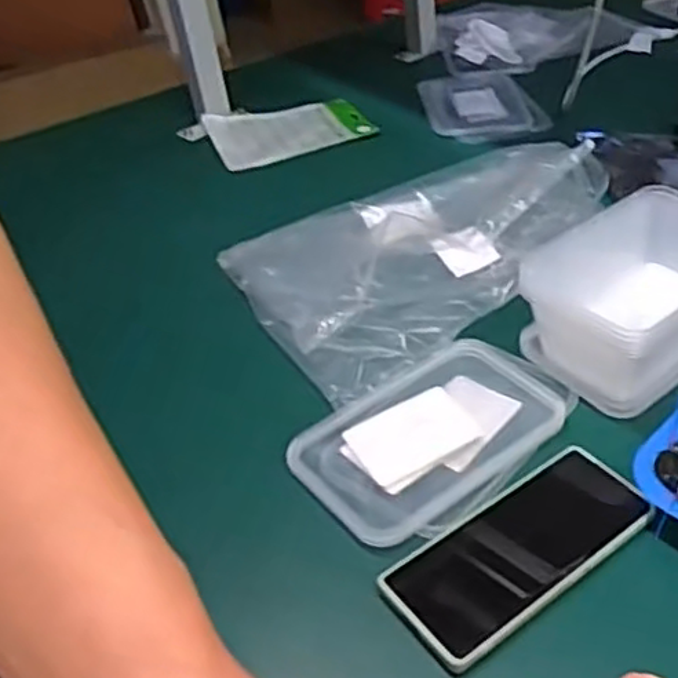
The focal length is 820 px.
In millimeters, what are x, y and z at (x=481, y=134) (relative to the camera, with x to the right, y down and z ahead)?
(160, -227, 898)

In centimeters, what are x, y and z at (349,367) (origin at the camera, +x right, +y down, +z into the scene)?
(1.1, 2.0, 60.9)

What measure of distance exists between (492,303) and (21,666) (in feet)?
1.494

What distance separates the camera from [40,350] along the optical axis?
0.278 m

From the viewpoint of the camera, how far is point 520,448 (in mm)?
534

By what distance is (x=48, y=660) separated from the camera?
24.0 centimetres

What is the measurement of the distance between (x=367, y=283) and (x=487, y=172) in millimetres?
224

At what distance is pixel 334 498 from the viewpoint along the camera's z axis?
523mm

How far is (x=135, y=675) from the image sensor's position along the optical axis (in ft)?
0.756

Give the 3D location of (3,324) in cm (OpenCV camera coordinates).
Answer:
(-9.7, -0.4, 27.2)

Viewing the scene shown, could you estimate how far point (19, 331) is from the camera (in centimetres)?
27.6

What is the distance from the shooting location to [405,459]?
53.7 centimetres

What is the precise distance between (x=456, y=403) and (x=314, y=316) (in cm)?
14.0

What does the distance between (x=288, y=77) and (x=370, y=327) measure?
501mm

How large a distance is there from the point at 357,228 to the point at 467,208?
11.0 cm

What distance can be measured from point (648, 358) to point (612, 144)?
392 millimetres

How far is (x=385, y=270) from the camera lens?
0.678 meters

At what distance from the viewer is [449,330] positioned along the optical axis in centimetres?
62.4
